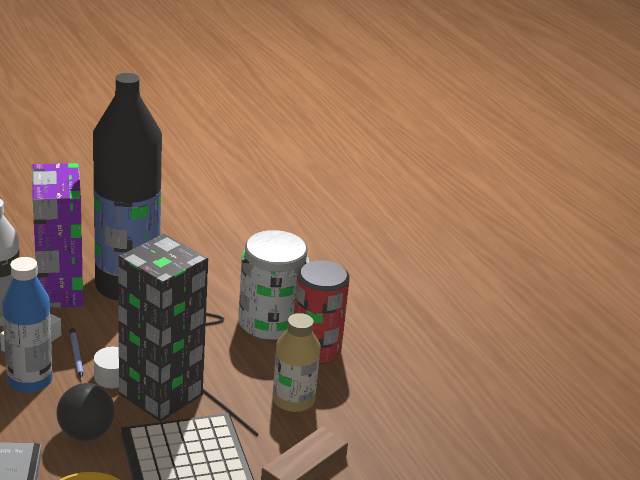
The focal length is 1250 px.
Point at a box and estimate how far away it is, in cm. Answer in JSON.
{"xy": [58, 232], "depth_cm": 160.8}
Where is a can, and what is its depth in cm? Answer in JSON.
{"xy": [324, 304], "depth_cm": 155.7}
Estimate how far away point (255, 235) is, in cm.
163.2
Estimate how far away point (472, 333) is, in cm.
169.8
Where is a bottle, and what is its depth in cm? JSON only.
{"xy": [27, 329], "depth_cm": 146.9}
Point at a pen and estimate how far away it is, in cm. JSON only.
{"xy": [76, 352], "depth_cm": 158.0}
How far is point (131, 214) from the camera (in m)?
1.62
